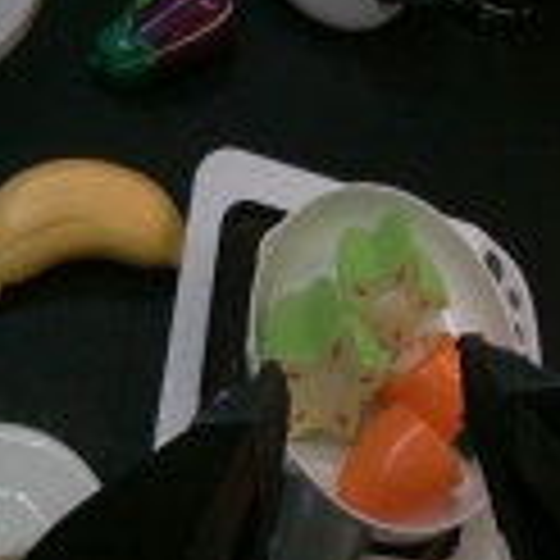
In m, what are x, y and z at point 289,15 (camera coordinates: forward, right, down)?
(0.412, 0.006, -0.114)

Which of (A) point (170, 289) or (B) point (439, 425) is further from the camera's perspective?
(A) point (170, 289)

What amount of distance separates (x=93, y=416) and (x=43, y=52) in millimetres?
145

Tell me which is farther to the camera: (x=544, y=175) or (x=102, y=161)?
(x=544, y=175)

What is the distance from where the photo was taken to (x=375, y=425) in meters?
0.265

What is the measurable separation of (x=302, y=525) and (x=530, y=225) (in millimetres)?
225

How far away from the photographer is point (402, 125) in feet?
1.322

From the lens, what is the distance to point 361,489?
0.256 m

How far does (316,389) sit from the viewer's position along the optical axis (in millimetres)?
264

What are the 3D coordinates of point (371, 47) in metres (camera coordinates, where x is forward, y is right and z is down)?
(0.419, 0.054, -0.103)

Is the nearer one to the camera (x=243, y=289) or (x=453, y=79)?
(x=243, y=289)

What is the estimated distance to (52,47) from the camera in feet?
1.204

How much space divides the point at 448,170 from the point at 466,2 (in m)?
0.098

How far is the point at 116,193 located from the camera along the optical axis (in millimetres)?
315

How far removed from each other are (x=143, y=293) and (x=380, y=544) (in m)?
0.135

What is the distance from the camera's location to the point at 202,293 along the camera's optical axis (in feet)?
0.981

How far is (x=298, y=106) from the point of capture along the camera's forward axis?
0.389 meters

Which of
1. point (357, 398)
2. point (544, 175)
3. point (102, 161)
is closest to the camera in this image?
point (357, 398)

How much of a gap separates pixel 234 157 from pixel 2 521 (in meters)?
0.147

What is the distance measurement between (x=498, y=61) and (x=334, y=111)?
4.86 inches

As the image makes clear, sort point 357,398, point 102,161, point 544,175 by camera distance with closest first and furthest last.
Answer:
point 357,398 → point 102,161 → point 544,175

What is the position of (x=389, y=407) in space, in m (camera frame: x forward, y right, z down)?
(0.268, 0.041, 0.036)

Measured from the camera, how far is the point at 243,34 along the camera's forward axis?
399 mm
